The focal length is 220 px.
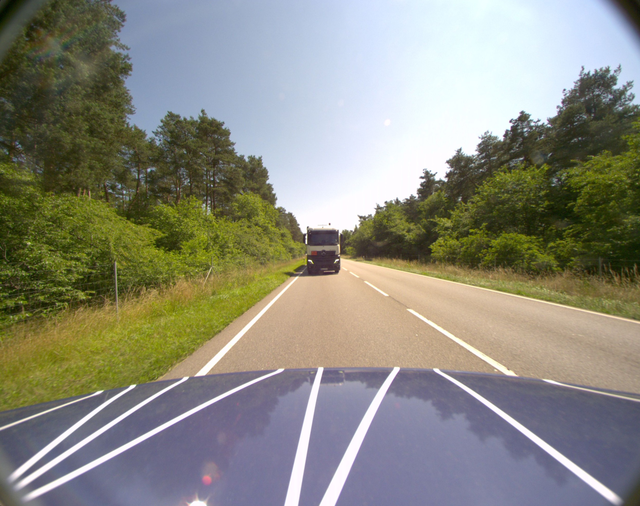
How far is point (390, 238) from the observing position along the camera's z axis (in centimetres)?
3918

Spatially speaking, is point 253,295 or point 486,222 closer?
point 253,295

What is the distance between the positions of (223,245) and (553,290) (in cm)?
2016

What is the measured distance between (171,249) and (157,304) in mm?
19159

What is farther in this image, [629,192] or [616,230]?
[629,192]

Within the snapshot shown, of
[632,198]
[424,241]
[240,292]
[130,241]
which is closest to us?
[240,292]

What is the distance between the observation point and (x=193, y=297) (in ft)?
26.1

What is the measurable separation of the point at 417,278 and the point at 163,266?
13.5 meters

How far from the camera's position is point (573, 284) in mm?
7962

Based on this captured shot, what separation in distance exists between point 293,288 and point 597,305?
1005cm

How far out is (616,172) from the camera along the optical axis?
11732mm

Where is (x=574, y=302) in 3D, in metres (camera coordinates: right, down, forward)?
(7.47, 1.38, 6.62)

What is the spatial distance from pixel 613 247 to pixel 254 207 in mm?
30425

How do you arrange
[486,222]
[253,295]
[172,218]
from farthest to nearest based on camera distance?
[486,222] → [172,218] → [253,295]

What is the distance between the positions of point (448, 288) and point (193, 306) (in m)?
9.88

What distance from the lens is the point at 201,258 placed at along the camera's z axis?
14973 mm

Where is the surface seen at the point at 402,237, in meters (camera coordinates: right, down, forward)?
(13.12, -2.96, 36.23)

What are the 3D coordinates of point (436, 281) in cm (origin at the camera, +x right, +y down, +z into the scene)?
(622, 137, 1215)

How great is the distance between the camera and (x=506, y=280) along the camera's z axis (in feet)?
35.3

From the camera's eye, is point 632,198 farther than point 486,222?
No

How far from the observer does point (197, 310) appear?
6971 mm

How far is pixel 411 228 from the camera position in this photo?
124ft

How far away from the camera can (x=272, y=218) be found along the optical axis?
34142mm
